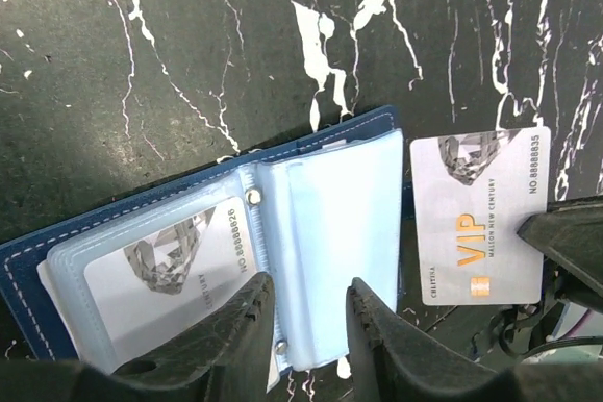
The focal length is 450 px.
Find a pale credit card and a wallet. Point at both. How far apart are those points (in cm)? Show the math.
Pale credit card: pixel (480, 171), depth: about 18.4 cm
Wallet: pixel (116, 277), depth: about 12.7 cm
Difference across the image: about 13.0 cm
Depth difference = 18.4 - 12.7 = 5.7 cm
Total distance = sqrt(difference across the image^2 + depth difference^2) = sqrt(13.0^2 + 5.7^2) = 14.2 cm
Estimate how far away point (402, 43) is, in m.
0.20
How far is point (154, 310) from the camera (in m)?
0.14
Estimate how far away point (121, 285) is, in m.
0.13
